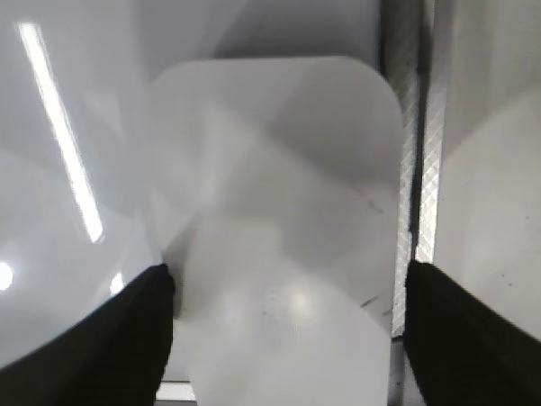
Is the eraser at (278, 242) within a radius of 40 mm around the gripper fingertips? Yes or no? Yes
